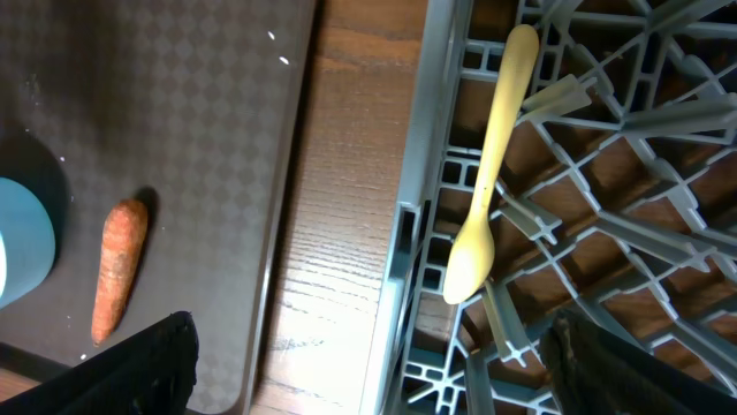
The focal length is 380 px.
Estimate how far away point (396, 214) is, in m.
0.150
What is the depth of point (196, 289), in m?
0.286
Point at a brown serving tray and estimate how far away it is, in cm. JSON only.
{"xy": [150, 85], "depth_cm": 27.0}
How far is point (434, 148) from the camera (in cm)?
16.7
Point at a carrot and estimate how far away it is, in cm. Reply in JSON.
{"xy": [123, 234], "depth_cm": 26.4}
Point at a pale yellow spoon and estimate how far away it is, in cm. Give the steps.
Position in the image: (472, 253)
Endpoints: (459, 302), (532, 28)
Span in pixels = √((532 − 459)² + (302 − 28)²) = 284 px
Actual span ≈ 15.3 cm
Distance from the camera = focal length × actual span / span in pixels = 380 × 15.3 / 284 = 20.5 cm
